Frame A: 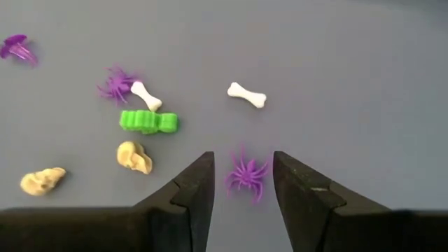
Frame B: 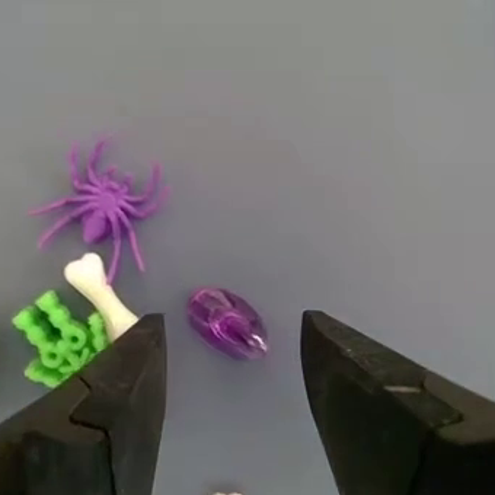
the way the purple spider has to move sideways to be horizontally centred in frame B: right.
